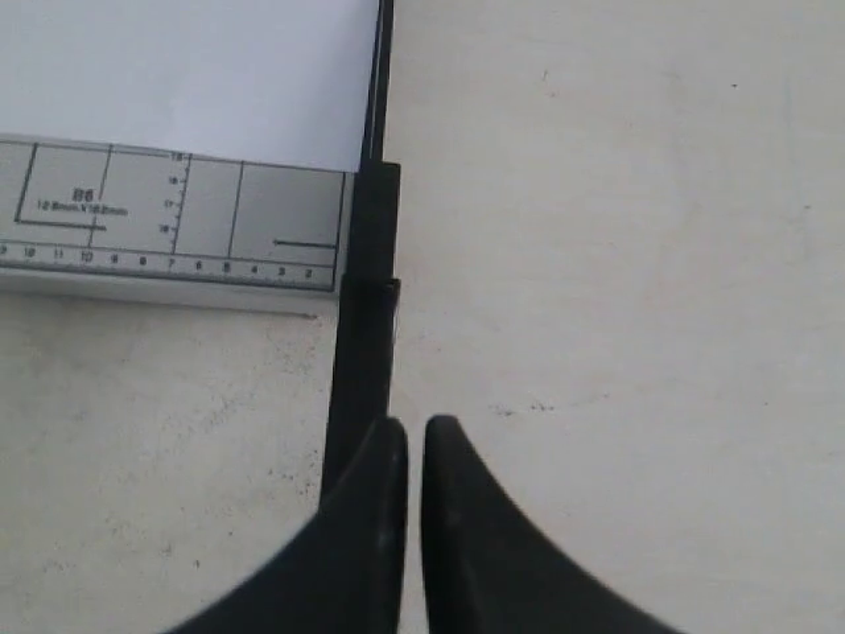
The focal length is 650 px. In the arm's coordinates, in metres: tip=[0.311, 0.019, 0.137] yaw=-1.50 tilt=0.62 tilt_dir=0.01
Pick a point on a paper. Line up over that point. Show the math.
Paper: at (244, 79)
Going straight down, the gripper lands at: (392, 462)
Gap right in the image ≈ -0.066 m
Gap up in the image ≈ 0.152 m
Image right, in the arm's axes = (cos(yaw), sin(yaw)) = (cos(-1.50), sin(-1.50)) = (0.071, -0.997)
Image up, in the arm's axes = (-sin(yaw), cos(yaw)) = (0.997, 0.071)
Move = gap right · image right + gap up · image up = -0.066 · (0.071, -0.997) + 0.152 · (0.997, 0.071) = (0.147, 0.077) m
New position = tip + move = (0.311, 0.019) + (0.147, 0.077) = (0.458, 0.096) m
Distance to move = √(0.147² + 0.077²) = 0.166 m
Lined up before the move (within 0.02 m)? 0.166 ≥ 0.02, so no
